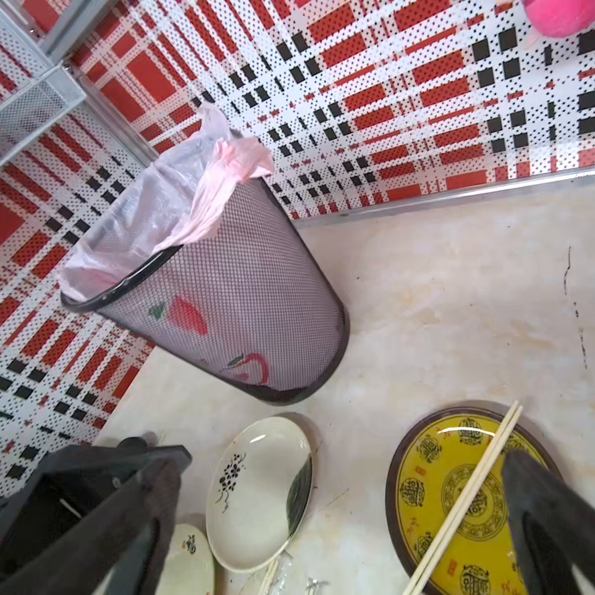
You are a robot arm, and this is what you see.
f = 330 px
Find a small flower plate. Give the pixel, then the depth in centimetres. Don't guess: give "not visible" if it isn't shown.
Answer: x=264, y=488, 41 cm
